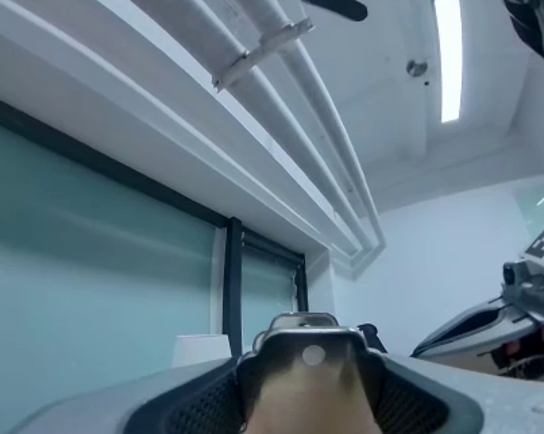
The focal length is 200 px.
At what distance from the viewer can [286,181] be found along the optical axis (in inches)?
52.95

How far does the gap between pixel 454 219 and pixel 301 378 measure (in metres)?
2.97

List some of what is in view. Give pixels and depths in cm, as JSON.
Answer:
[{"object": "bracket", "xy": [307, 382], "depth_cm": 6.6}]

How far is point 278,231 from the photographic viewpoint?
1.48 meters

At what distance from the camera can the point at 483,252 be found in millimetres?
1621

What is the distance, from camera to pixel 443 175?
2298mm

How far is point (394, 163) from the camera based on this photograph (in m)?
2.81

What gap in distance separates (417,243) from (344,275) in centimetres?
106.4

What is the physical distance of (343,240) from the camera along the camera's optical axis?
219.7 centimetres

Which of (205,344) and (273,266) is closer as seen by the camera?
(205,344)

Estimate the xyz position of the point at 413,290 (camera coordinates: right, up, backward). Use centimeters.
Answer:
(166.8, -82.1, -194.7)

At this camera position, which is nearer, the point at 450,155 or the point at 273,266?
the point at 273,266

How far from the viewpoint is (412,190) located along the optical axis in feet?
8.14

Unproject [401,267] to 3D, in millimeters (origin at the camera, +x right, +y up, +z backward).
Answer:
(1589, -578, -2148)

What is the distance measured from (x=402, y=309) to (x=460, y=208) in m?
1.53

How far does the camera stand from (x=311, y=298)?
5.636 ft

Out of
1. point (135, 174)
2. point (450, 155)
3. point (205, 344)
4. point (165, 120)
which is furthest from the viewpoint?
point (450, 155)

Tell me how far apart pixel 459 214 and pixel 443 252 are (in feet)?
1.87
